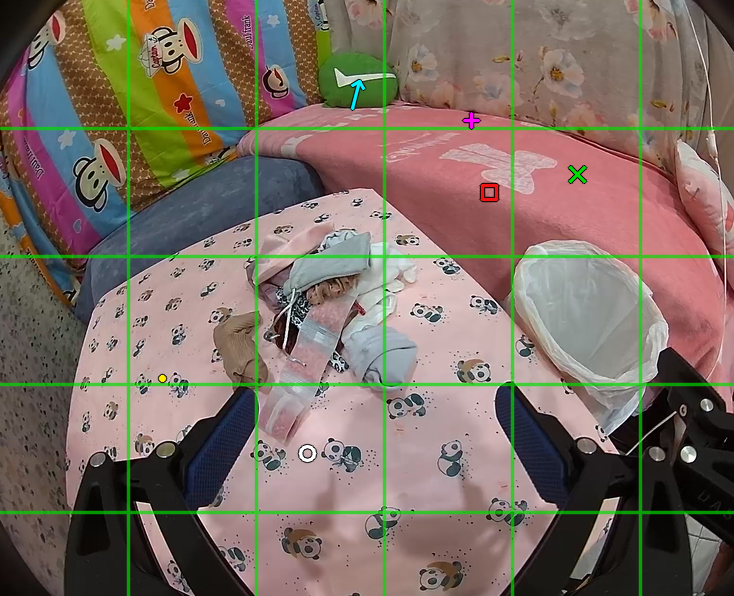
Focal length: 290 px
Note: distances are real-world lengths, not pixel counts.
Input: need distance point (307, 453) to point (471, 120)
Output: Around 1002 millimeters
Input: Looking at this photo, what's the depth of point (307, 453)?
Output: Around 230 millimeters
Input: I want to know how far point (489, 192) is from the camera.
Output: Around 452 millimeters
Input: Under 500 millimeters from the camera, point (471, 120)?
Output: No
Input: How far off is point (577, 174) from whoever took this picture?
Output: Around 493 millimeters
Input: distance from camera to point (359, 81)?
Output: Around 1001 millimeters
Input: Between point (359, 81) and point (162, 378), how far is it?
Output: Around 1272 millimeters
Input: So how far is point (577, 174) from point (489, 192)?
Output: Around 289 millimeters
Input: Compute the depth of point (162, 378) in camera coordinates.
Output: Around 294 millimeters
